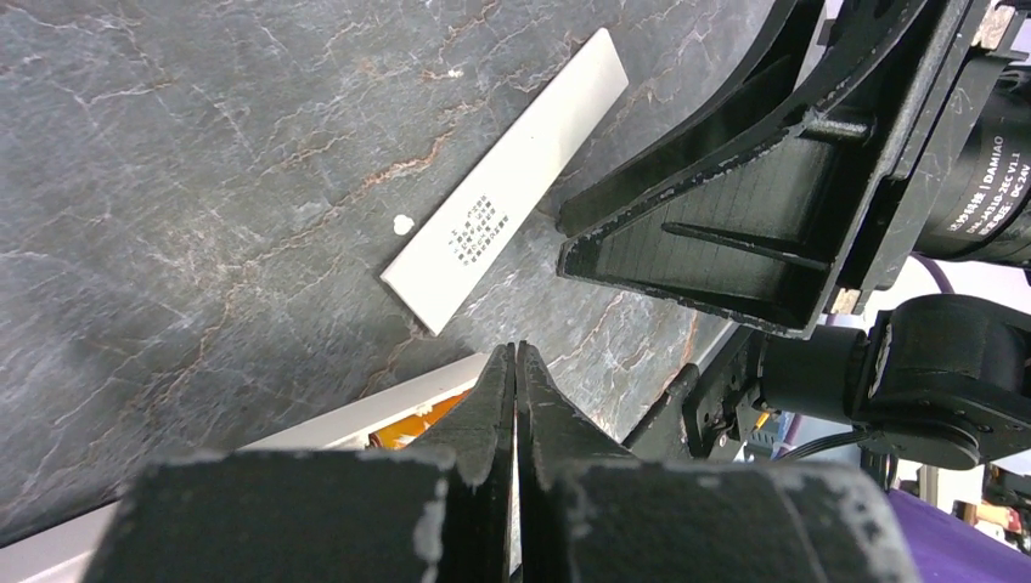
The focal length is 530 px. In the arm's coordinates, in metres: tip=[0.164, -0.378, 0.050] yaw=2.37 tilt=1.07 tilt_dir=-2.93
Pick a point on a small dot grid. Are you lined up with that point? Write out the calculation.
Small dot grid: pixel (474, 236)
Where the gripper would land, going straight down: (431, 345)
Gap right in the picture ~ 0.017 m
Gap up in the picture ~ 0.037 m
Picture right, in the arm's axes = (cos(yaw), sin(yaw)) = (cos(2.37), sin(2.37)) = (-0.717, 0.697)
Picture up, in the arm's axes = (-sin(yaw), cos(yaw)) = (-0.697, -0.717)
Move = gap right * picture right + gap up * picture up = 0.017 * (-0.717, 0.697) + 0.037 * (-0.697, -0.717) = (-0.038, -0.015) m
Goal = tip + move = (0.164, -0.378) + (-0.038, -0.015) = (0.126, -0.393) m
Distance to move = sqrt((-0.038)**2 + (-0.015)**2) = 0.041 m
Lined up (within 0.02 m)? 0.041 >= 0.02, so no
